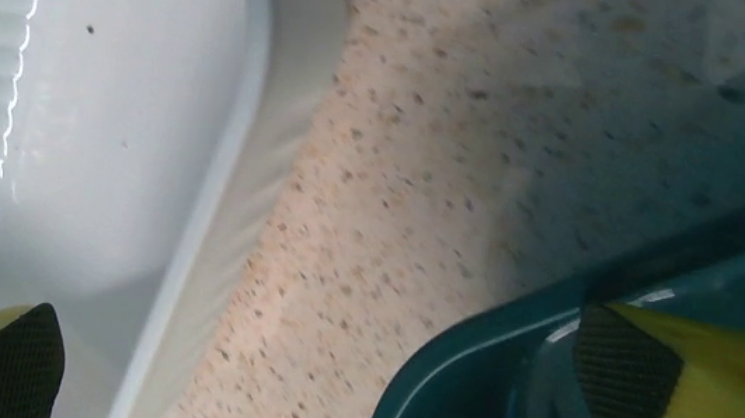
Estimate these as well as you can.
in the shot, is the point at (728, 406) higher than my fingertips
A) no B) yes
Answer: A
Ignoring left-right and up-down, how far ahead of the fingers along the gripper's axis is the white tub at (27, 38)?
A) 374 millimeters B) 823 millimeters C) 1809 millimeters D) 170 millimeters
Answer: D
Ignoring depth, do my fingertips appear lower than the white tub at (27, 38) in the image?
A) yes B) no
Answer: A
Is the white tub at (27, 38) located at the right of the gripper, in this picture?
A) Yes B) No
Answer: B
